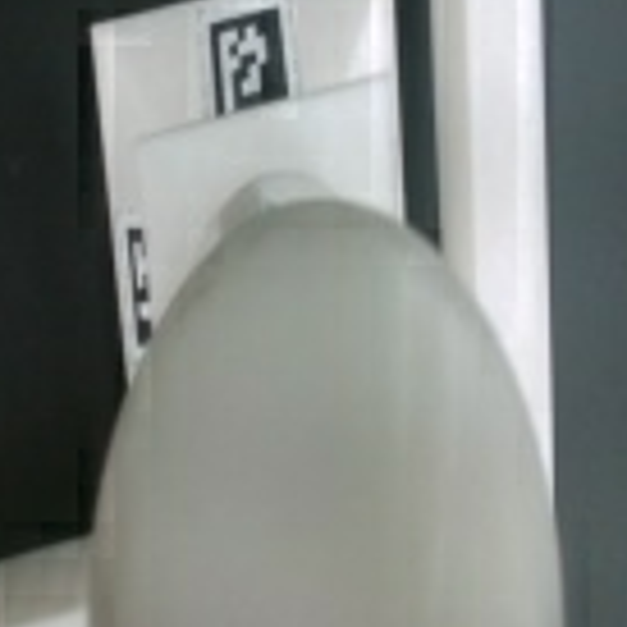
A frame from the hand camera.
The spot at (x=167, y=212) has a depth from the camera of 0.16 metres.
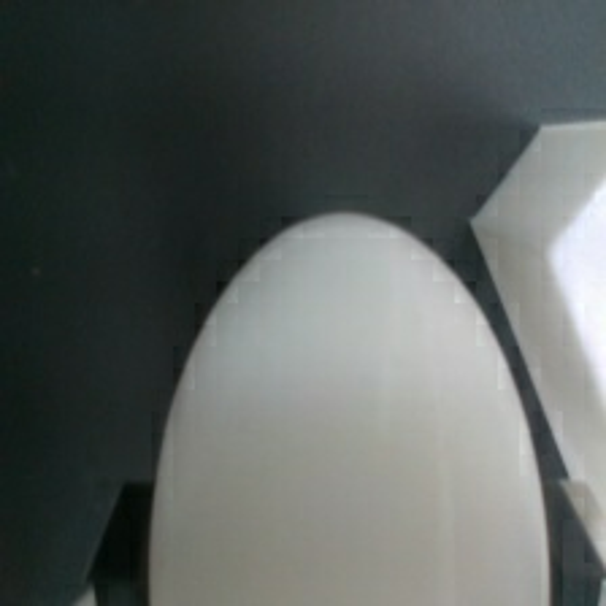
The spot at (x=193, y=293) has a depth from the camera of 0.10 metres.
